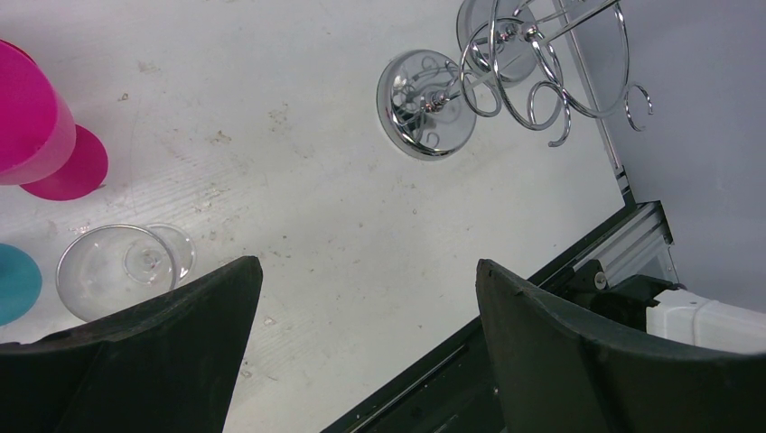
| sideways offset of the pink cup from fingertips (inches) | 8.3 left |
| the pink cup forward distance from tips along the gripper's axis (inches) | 4.3 |
